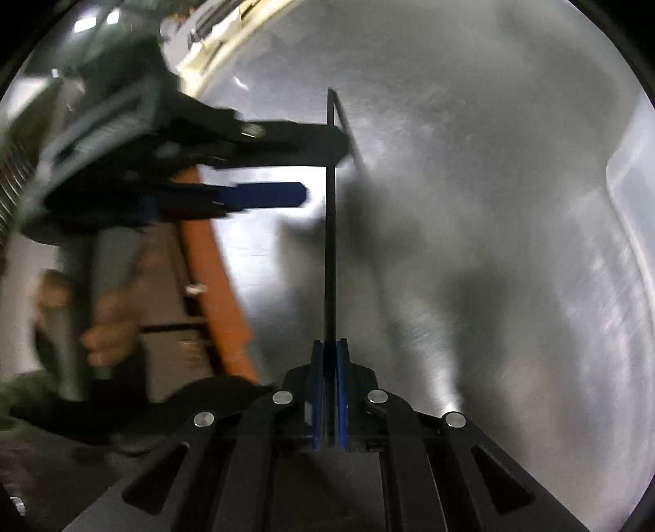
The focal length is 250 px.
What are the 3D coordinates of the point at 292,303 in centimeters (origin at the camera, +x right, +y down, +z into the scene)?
(-2.4, 1.6, 17.5)

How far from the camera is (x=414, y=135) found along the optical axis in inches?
5.03

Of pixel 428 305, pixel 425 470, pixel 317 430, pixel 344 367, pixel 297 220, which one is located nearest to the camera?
pixel 425 470

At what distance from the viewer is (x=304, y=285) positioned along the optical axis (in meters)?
0.170

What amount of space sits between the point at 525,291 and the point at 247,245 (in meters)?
0.198

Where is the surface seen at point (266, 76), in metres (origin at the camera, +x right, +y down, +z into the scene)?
(-0.066, -0.225, 0.202)

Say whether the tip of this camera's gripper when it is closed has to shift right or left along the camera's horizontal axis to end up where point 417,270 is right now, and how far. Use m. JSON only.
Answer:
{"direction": "right", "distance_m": 0.049}

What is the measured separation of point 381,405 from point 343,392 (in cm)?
1.6

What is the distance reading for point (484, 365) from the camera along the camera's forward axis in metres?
0.109

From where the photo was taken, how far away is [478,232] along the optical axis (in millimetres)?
112

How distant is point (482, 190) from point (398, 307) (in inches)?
3.20

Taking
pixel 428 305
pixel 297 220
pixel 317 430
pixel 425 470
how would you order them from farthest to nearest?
pixel 297 220
pixel 428 305
pixel 317 430
pixel 425 470

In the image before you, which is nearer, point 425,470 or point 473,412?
point 425,470

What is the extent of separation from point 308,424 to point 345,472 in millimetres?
137

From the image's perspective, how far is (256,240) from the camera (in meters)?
0.194

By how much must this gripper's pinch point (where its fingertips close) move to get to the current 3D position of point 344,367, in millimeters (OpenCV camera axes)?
(7, -2, -31)

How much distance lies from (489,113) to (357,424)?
17.3cm

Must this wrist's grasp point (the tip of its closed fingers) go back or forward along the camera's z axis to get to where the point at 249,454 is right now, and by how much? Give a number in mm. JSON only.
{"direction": "back", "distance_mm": 77}

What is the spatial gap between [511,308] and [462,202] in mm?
62

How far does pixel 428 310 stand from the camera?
5.01 inches

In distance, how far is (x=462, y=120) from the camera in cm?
11.1

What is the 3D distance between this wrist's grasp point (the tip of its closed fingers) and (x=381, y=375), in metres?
0.040

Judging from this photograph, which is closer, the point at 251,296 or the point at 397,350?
the point at 397,350

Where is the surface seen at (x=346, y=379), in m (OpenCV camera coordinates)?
(0.008, 0.038, 0.090)

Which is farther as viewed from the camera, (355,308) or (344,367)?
(355,308)

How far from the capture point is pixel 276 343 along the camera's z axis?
7.27 inches

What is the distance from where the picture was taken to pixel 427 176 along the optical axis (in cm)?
12.6
